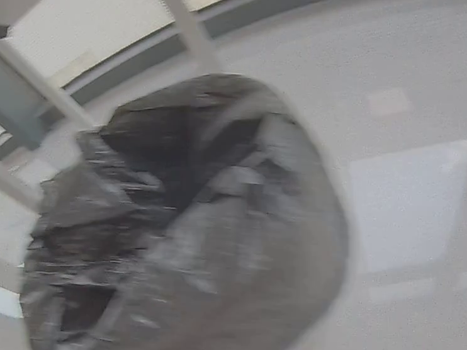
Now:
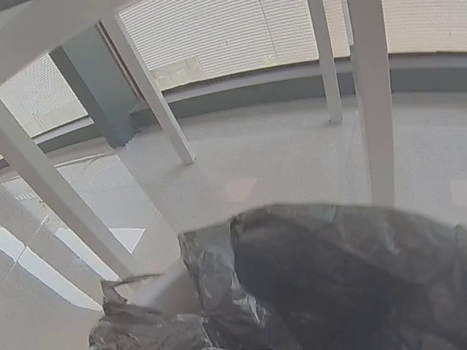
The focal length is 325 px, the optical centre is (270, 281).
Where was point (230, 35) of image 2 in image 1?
[104, 23]
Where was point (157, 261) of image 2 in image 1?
hidden
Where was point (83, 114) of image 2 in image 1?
[1, 131]
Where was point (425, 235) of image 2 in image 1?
[193, 88]
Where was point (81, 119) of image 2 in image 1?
out of view
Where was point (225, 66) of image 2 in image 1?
[109, 50]
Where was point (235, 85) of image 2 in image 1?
[121, 63]
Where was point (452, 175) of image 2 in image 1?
[305, 74]
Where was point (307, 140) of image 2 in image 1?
hidden
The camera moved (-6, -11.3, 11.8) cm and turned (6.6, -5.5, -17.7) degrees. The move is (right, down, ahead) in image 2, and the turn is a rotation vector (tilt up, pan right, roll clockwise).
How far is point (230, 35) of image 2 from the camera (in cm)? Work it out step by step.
Match in image 1: (104, 23)
Lens distortion: too large to triangulate
Depth by eye: about 67.9 cm
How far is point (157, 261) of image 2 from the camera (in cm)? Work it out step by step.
Match in image 1: hidden, so can't triangulate
Depth by eye: about 54.9 cm
